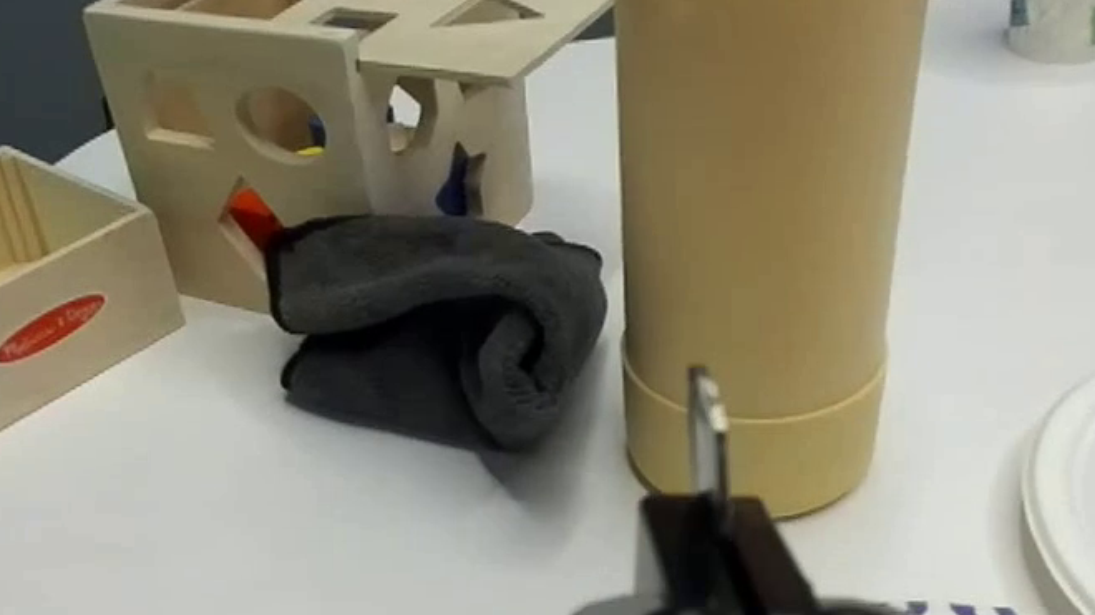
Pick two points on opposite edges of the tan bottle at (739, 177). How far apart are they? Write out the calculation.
True size ≈ 8.4 cm
Endpoints: (622, 177), (903, 177)
Size in the image = 903 − 622 = 281 px
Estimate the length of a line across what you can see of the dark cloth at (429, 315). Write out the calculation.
True size ≈ 8.9 cm
Endpoints: (406, 433), (449, 218)
Size in the image = √((449 − 406)² + (433 − 218)²) = 219 px
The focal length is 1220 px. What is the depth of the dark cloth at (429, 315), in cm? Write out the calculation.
Depth = focal length × true size / size in the image = 1220 × 8.9 / 219 = 49.6 cm
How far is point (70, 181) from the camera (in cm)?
58.9
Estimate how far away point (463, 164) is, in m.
0.57
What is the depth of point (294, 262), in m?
0.51
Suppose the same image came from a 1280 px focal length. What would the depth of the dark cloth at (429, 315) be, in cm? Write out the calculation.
Depth = focal length × true size / size in the image = 1280 × 8.9 / 219 = 52.0 cm
